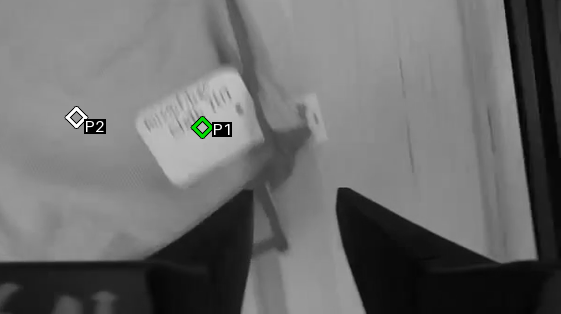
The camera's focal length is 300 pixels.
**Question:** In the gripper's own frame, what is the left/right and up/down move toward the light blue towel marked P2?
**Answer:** 10.9 centimeters left, 1.7 centimeters up.

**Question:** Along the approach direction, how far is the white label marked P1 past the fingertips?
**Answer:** 4.9 centimeters.

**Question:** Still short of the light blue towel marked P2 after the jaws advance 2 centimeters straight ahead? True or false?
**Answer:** True.

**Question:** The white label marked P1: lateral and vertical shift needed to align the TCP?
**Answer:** 4.2 centimeters left, 1.4 centimeters up.

